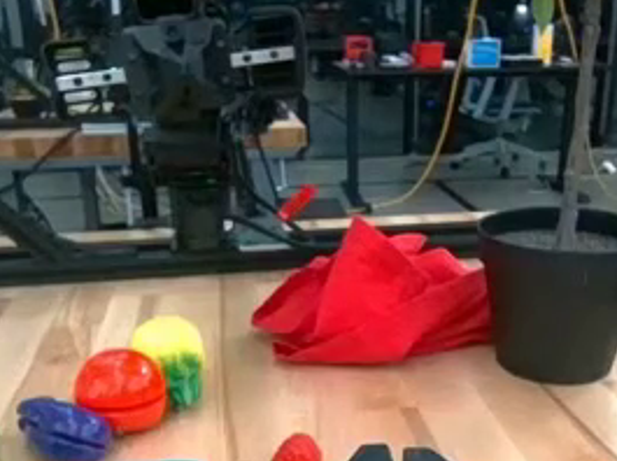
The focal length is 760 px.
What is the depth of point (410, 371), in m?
0.527
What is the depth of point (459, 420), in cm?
46.3
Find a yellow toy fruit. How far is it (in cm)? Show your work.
Position in the image: (168, 338)
Edge pixels: (152, 320), (199, 389)
Size in pixels = sqrt((199 - 152)^2 + (389 - 320)^2) = 83 px
Actual size ≈ 5.6 cm
Depth = focal length * actual size / size in pixels = 760 * 5.6 / 83 = 51.3 cm
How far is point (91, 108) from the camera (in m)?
1.810
